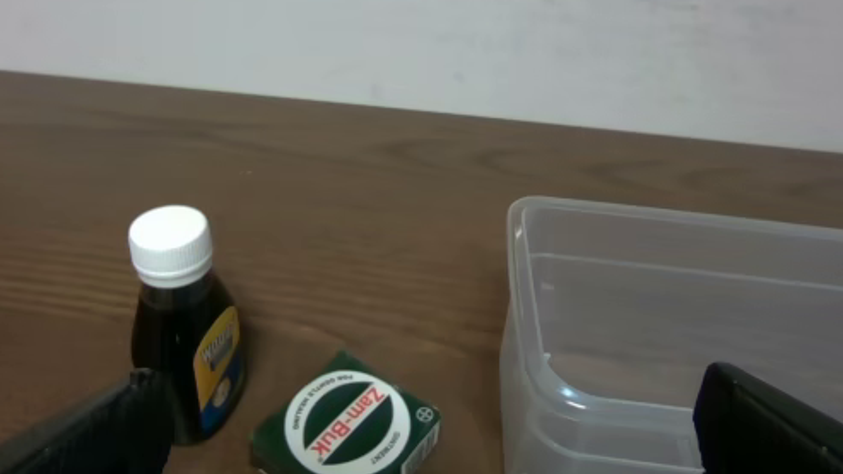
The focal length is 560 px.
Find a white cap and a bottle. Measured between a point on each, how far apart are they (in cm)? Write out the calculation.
White cap: at (168, 231), depth ≈ 22.0 cm
Bottle: at (187, 344), depth ≈ 23.1 cm
Gap in the image plane ≈ 4.8 cm
Depth gap = 23.1 − 22.0 = 1.1 cm
Total distance = √(gap in the image plane² + depth gap²) = √(4.8² + 1.1²) = 4.9 cm
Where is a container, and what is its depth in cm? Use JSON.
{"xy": [659, 293], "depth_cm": 33.6}
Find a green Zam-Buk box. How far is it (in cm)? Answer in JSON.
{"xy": [342, 447], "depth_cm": 23.9}
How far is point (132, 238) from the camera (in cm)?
21.6
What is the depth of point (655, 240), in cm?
31.7
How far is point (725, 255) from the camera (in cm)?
31.9
